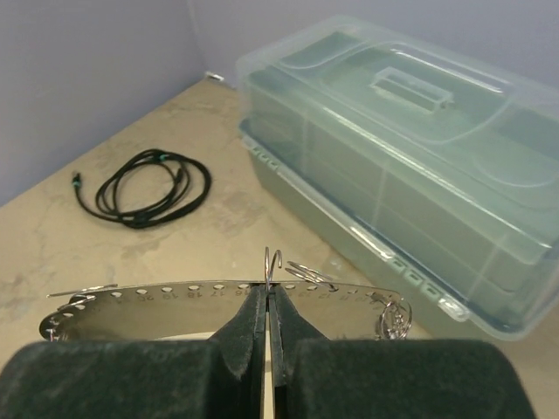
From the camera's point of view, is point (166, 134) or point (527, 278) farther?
point (166, 134)

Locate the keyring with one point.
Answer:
[158, 297]

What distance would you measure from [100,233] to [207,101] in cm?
37.4

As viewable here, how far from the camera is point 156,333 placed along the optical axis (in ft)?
0.51

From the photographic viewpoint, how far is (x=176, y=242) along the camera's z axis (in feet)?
1.83

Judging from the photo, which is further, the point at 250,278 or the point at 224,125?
the point at 224,125

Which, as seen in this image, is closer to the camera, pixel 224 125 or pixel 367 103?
pixel 367 103

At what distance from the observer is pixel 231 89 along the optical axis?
83.9 cm

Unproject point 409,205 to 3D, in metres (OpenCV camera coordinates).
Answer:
(0.116, -0.004, 0.341)

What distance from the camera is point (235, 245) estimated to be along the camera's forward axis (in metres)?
0.55

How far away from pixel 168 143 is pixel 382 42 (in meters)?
0.43

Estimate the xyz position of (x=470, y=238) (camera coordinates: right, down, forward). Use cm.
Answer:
(15.1, 2.3, 30.1)

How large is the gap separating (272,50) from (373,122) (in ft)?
0.65

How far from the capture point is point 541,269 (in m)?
0.27

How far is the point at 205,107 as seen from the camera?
797mm

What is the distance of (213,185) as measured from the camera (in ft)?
2.08

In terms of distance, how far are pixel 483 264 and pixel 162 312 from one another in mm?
257

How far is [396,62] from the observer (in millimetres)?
431
